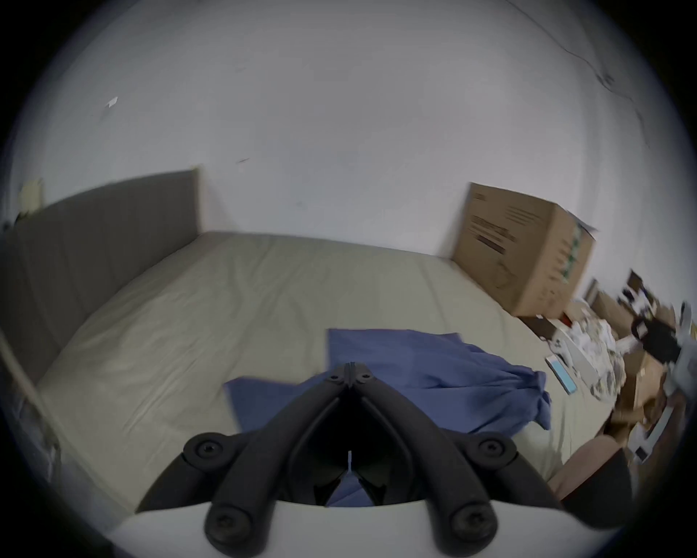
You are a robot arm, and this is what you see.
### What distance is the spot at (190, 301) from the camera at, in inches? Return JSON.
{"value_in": 18.1}

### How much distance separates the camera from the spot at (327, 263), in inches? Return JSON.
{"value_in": 31.9}

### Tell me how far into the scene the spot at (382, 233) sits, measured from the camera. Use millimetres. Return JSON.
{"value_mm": 1113}

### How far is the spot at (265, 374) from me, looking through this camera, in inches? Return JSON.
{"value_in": 13.3}

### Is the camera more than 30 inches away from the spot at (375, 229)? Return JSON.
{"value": true}

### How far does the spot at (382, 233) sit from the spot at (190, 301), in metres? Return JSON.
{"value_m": 0.955}

